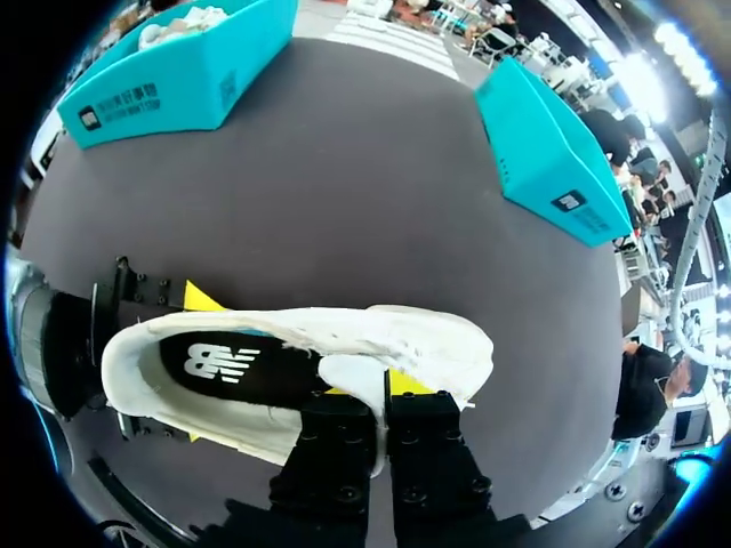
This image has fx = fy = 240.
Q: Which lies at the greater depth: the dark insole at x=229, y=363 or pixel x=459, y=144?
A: Pixel x=459, y=144 is further away.
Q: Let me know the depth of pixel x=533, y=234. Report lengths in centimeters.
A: The camera is 33 cm from pixel x=533, y=234.
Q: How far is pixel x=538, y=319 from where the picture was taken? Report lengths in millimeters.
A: Looks like 299 mm.
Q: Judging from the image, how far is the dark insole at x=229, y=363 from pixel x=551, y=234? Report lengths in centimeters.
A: ~49 cm
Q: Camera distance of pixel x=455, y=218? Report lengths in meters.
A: 0.28 m or so.
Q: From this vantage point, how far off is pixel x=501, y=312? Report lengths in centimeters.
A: Its depth is about 27 cm.
